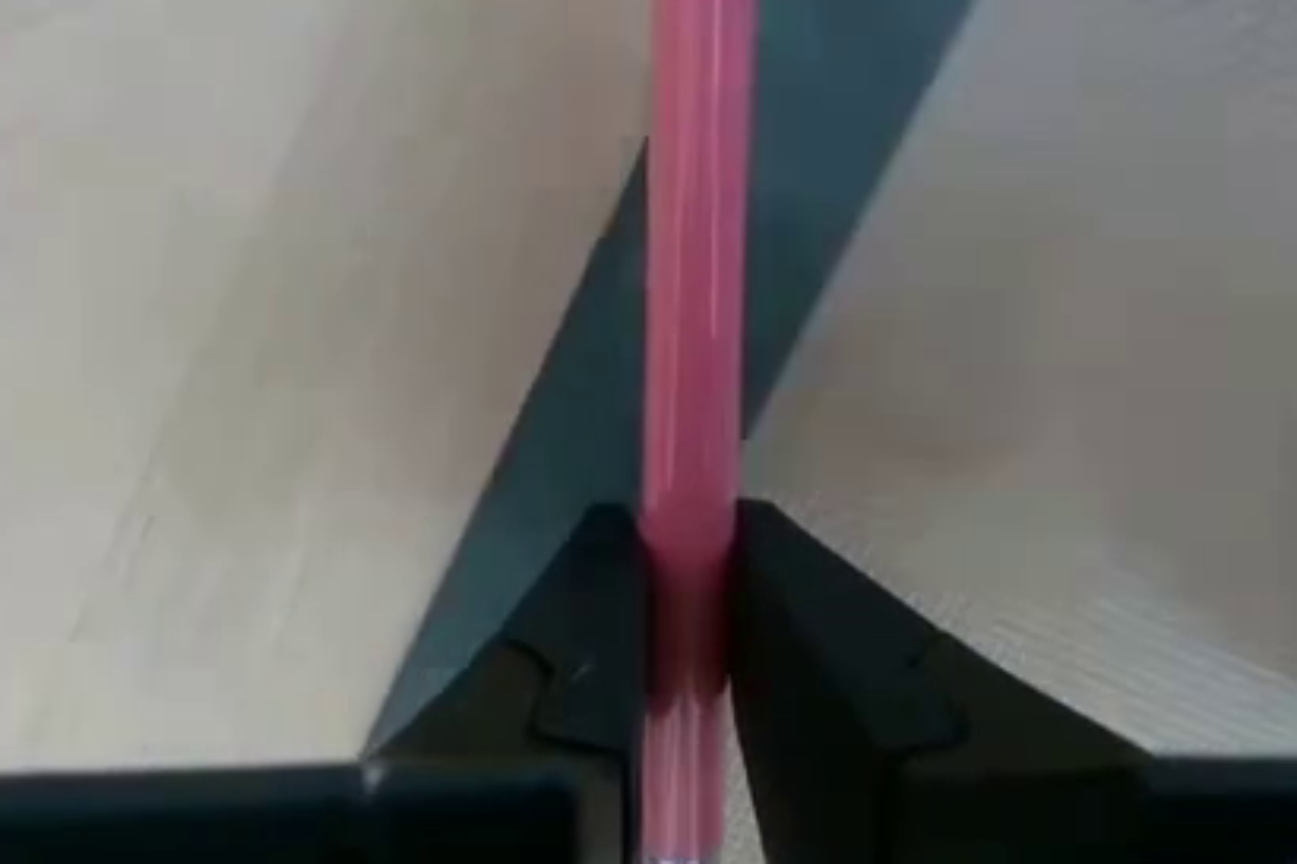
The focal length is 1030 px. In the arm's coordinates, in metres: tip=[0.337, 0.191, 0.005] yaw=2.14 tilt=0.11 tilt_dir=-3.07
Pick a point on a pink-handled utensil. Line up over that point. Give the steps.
Pink-handled utensil: at (700, 194)
Spot straight below the gripper: (661, 507)
Error right in the image ~ 0.000 m
Error up in the image ~ 0.038 m
Image right, in the arm's axes = (cos(yaw), sin(yaw)) = (cos(2.14), sin(2.14)) = (-0.539, 0.842)
Image up, in the arm's axes = (-sin(yaw), cos(yaw)) = (-0.842, -0.539)
Move = error right * image right + error up * image up = 0.000 * (-0.539, 0.842) + 0.038 * (-0.842, -0.539) = (-0.032, -0.020) m
Goal = tip + move = (0.337, 0.191) + (-0.032, -0.020) = (0.305, 0.171) m
Length of the move = sqrt((-0.032)**2 + (-0.020)**2) = 0.038 m
Lined up before moving (within 0.02 m)? 0.038 >= 0.02, so no
